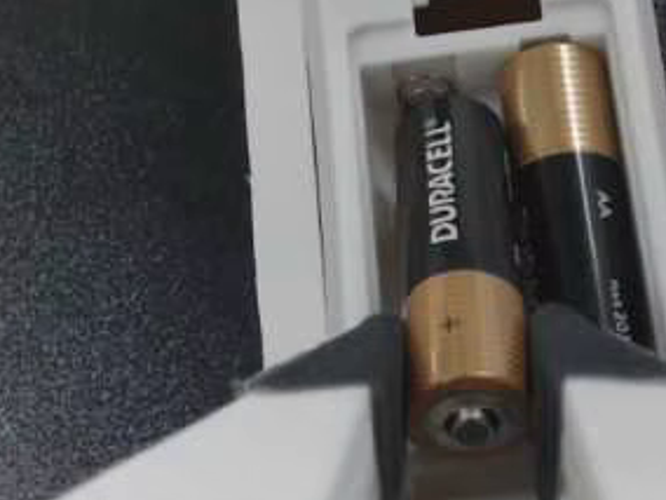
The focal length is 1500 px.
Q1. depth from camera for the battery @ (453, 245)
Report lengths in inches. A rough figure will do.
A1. 6

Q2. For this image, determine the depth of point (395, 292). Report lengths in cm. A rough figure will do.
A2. 18

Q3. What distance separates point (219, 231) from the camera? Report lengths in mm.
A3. 207

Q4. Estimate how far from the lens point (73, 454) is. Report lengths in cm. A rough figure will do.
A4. 20

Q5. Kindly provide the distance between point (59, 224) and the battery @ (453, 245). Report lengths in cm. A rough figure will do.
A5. 8

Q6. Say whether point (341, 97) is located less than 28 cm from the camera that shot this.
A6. yes

